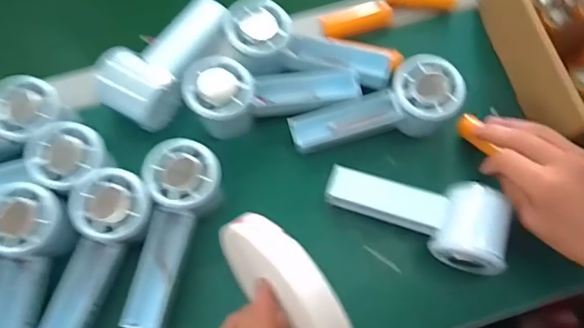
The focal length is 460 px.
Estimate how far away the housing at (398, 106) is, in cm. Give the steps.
Endpoints: (300, 152), (459, 72)
Actual span ≈ 16.4 cm
Span in pixels = √((459 − 300)² + (152 − 72)²) = 178 px
Depth = focal length × actual span ÷ span in pixels = 460 × 16.4 ÷ 178 = 42.4 cm
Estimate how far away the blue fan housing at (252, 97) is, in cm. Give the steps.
Endpoints: (200, 121), (351, 71)
Actual span ≈ 14.6 cm
Span in pixels = √((351 − 200)² + (121 − 71)²) = 159 px
Depth = focal length × actual span ÷ span in pixels = 460 × 14.6 ÷ 159 = 42.2 cm
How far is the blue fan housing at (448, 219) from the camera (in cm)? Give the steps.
Endpoints: (325, 198), (511, 221)
Actual span ≈ 16.2 cm
Span in pixels = √((511 − 325)² + (221 − 198)²) = 187 px
Depth = focal length × actual span ÷ span in pixels = 460 × 16.2 ÷ 187 = 39.9 cm
